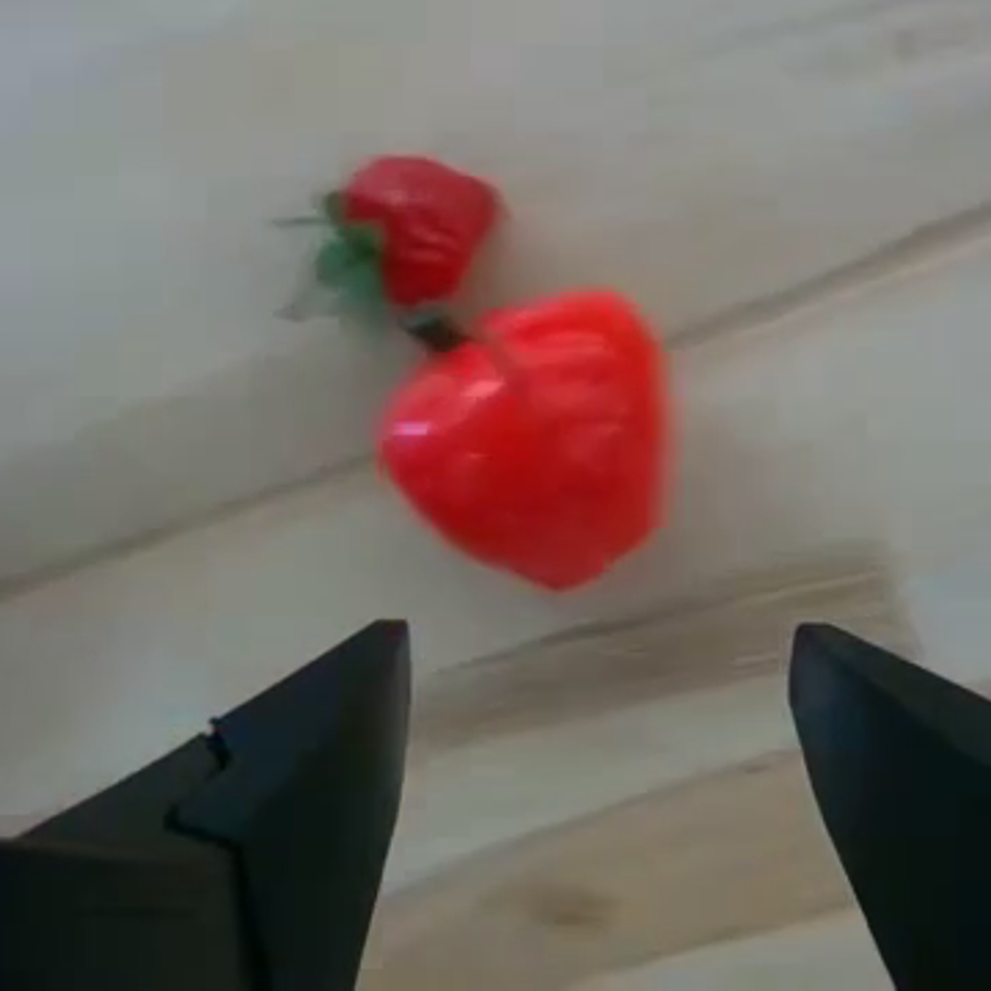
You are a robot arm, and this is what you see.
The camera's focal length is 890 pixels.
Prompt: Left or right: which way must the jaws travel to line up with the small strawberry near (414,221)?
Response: Left for the small strawberry near (414,221).

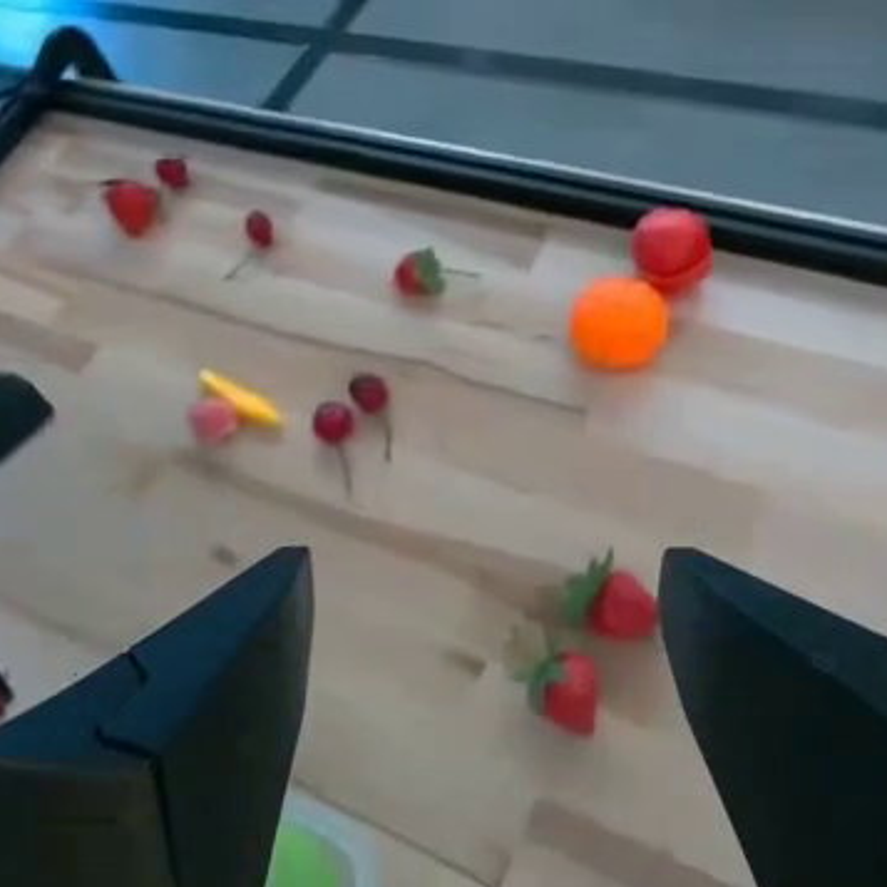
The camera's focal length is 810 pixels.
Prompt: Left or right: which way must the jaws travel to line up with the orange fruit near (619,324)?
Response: Right for the orange fruit near (619,324).

